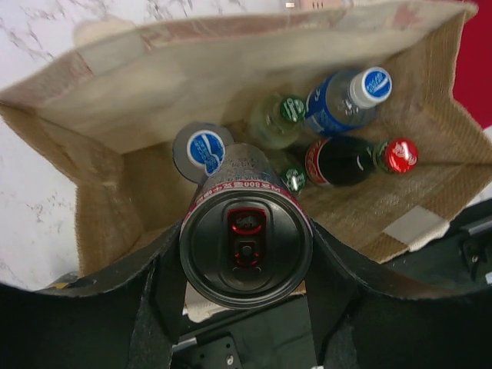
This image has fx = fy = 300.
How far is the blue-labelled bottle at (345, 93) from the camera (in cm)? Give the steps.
True size ≈ 5.7 cm
Edge pixels: (338, 72), (356, 127)
Size in pixels = sqrt((356 - 338)^2 + (127 - 72)^2) = 58 px
Distance from the camera = focal length * true size / size in pixels = 300 * 5.7 / 58 = 29.5 cm
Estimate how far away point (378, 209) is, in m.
0.273
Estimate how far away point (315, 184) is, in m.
0.362
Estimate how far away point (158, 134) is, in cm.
39.9
